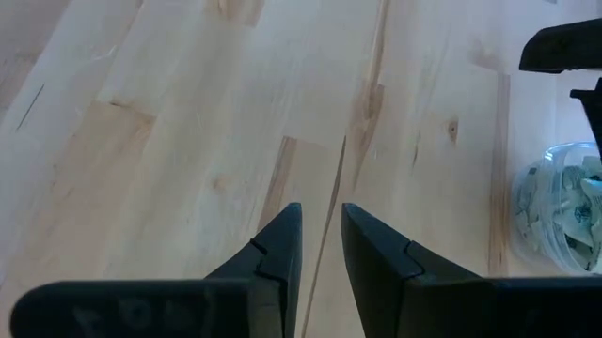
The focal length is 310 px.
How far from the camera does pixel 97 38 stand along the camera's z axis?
21.8 centimetres

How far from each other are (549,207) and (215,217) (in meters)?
0.211

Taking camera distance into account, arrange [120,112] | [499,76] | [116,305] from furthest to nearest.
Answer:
[499,76] → [120,112] → [116,305]

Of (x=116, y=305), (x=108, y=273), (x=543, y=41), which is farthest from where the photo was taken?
(x=108, y=273)

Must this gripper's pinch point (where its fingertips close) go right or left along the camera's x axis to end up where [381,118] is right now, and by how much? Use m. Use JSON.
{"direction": "right", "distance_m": 0.052}

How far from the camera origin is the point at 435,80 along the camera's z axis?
0.825 ft

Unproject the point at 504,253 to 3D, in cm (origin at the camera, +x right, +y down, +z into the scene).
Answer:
(15.0, 6.2, 22.1)

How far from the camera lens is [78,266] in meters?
0.180

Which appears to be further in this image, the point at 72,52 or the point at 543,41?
the point at 72,52

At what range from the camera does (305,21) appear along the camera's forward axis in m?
0.248

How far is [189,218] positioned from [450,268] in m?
0.170

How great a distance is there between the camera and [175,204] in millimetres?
197

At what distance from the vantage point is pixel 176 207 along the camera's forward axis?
0.646ft

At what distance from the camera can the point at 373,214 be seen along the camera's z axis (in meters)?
0.215

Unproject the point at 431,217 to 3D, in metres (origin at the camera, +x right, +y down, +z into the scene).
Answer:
(0.095, 0.035, 0.220)

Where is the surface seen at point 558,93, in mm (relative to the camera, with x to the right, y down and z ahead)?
(227, -66, 266)

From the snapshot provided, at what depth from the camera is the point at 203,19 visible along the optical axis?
235 mm

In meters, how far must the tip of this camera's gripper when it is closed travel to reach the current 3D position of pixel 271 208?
0.101

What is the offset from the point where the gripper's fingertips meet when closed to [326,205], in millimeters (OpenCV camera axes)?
(8, 7, 103)

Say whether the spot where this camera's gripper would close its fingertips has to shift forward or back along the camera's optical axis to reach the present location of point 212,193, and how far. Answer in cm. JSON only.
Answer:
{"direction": "forward", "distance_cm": 9.3}

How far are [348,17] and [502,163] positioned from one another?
0.565 feet

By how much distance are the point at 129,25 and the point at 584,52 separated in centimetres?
27.3

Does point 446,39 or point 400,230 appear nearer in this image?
point 400,230

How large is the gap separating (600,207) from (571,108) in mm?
120

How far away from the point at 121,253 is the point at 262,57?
165 millimetres

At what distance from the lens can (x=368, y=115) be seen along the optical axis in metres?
0.234

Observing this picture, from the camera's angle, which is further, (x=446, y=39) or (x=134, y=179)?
(x=446, y=39)
